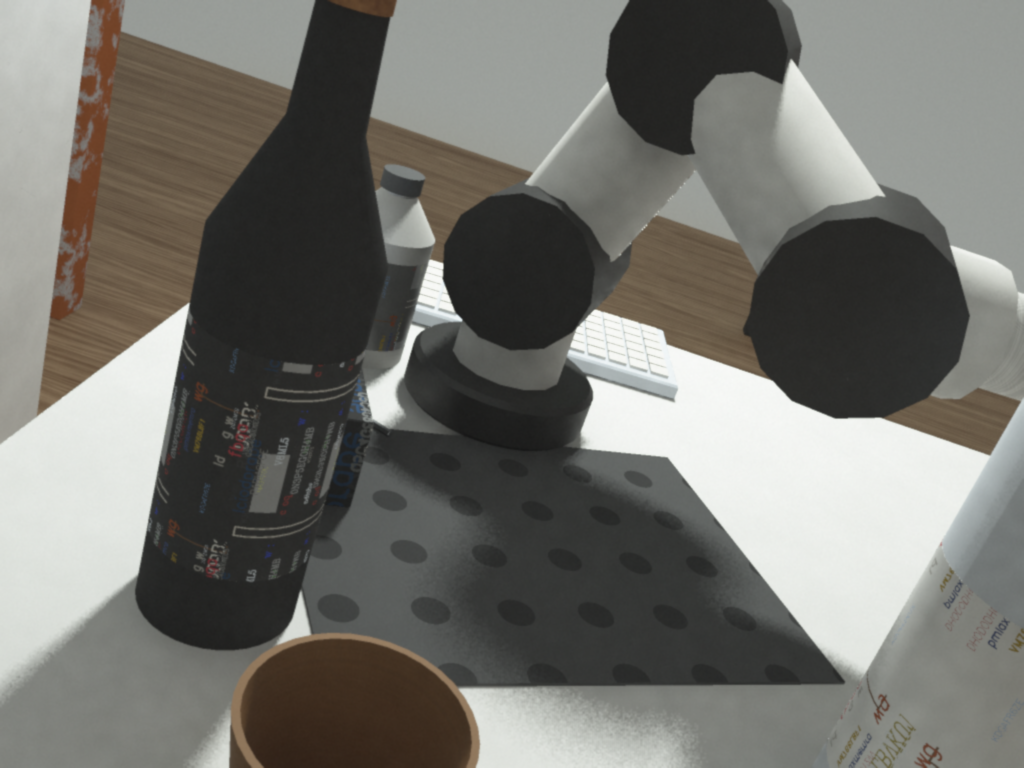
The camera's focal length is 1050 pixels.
Okay, pixel [26, 223] versus pixel [969, 646]: which one's closer to the camera? Answer: It's pixel [969, 646].
What's farther from the viewpoint: pixel [923, 607] or pixel [639, 248]? Answer: Pixel [639, 248] is farther.
So how far away from us is pixel [93, 105] in this picture (inches)? Answer: Estimated at 86.6 inches.
am i right that pixel [711, 115] is further from camera than pixel [403, 641] Answer: yes
